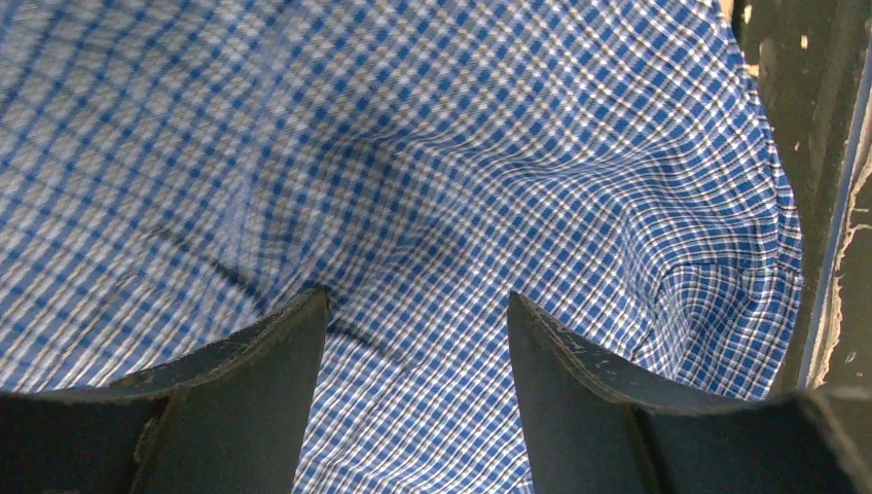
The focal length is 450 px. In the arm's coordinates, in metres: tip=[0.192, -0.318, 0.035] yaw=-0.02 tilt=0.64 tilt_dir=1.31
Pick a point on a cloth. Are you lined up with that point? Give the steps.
Cloth: pixel (425, 154)
Where the gripper would land if lowered straight down: (411, 286)
Error right in the image ≈ 0.005 m
Error up in the image ≈ 0.047 m
Image right, in the arm's axes = (cos(yaw), sin(yaw)) = (cos(-0.02), sin(-0.02)) = (1.000, -0.020)
Image up, in the arm's axes = (-sin(yaw), cos(yaw)) = (0.020, 1.000)
Move = error right × image right + error up × image up = 0.005 × (1.000, -0.020) + 0.047 × (0.020, 1.000) = (0.006, 0.047) m
New position = tip + move = (0.192, -0.318) + (0.006, 0.047) = (0.198, -0.271) m
Length of the move = √(0.006² + 0.047²) = 0.047 m
Lined up (within 0.02 m)? 0.047 ≥ 0.02, so no
